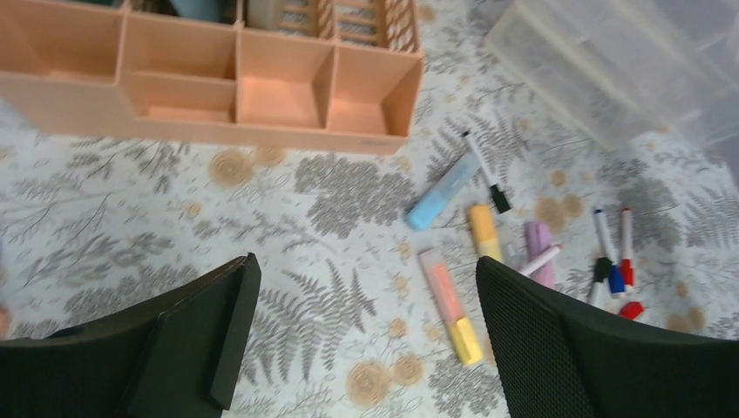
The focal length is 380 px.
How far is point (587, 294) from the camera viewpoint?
43.9 cm

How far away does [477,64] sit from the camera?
485mm

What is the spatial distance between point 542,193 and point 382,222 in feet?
0.70

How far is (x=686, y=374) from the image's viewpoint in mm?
51

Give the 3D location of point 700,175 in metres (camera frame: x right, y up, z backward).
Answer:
(0.495, 0.057, -0.557)

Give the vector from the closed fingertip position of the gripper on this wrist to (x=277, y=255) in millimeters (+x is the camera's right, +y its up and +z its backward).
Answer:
(-85, -21, -199)

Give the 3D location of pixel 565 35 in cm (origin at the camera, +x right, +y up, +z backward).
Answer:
(22.3, 20.4, -42.6)

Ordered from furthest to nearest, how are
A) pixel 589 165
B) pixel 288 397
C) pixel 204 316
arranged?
pixel 589 165, pixel 288 397, pixel 204 316

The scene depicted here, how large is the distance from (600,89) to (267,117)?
0.40 meters

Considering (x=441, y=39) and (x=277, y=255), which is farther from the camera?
(x=441, y=39)

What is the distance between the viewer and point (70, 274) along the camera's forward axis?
29.7 cm

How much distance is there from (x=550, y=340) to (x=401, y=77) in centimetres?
33.0

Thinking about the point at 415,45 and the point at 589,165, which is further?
the point at 589,165

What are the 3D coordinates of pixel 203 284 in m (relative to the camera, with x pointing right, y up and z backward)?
(-0.048, -0.021, -0.107)

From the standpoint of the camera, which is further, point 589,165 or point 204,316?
point 589,165

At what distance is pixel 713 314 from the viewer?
49.0 centimetres

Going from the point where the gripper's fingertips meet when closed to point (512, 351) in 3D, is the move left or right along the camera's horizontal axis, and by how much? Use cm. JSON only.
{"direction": "right", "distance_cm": 4.4}

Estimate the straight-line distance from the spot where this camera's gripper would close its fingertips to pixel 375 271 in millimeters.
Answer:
226

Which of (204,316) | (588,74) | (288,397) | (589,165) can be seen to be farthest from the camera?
(589,165)

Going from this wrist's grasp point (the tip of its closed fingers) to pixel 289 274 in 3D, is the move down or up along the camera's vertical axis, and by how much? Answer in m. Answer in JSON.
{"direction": "down", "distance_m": 0.038}

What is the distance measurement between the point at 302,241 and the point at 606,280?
1.209 ft

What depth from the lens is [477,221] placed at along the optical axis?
40.3 centimetres

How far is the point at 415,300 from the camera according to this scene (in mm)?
376

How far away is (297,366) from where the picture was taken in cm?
32.8

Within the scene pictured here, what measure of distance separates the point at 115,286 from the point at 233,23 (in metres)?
0.26

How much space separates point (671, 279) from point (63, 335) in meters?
0.62

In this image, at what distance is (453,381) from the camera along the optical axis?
0.36 metres
